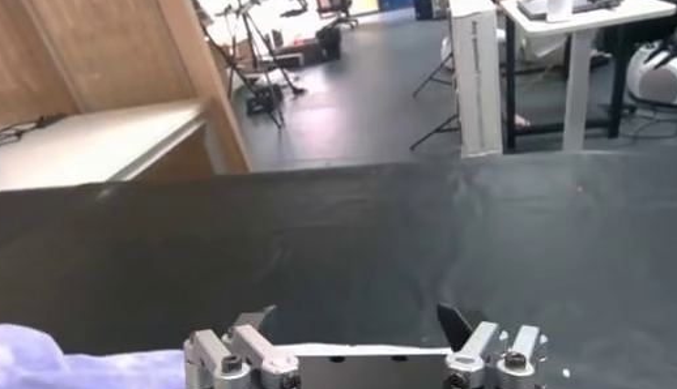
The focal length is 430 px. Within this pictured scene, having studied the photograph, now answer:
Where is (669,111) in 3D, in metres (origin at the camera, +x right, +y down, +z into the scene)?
(1.776, -0.444, 2.302)

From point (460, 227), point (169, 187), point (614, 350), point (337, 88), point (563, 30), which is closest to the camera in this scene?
point (614, 350)

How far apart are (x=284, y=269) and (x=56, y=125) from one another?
1.379 metres

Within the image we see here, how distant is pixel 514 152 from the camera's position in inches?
92.11

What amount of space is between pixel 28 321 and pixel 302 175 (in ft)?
1.405

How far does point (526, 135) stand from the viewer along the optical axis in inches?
95.02

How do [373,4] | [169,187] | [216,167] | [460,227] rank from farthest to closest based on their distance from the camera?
[373,4] > [216,167] > [169,187] > [460,227]

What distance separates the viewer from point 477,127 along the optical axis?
1314 millimetres

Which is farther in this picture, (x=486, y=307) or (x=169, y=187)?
(x=169, y=187)

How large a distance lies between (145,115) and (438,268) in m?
1.200

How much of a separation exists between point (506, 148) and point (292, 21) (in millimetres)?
3999

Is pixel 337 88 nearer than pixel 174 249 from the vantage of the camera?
No

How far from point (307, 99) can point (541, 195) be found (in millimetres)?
3652

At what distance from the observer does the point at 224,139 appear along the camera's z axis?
1.362 m

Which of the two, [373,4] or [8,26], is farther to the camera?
[373,4]

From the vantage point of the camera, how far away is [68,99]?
1.742 meters

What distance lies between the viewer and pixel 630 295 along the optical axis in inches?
14.83

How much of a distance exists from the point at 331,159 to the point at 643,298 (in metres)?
2.464

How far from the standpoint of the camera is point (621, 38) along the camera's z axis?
1.938 m

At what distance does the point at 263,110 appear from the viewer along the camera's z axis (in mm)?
4003

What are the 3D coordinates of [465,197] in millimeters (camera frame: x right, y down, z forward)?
(167, 4, 564)

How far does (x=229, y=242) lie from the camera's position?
1.949 ft

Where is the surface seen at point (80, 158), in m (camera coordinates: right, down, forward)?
(-0.666, -0.092, 1.106)
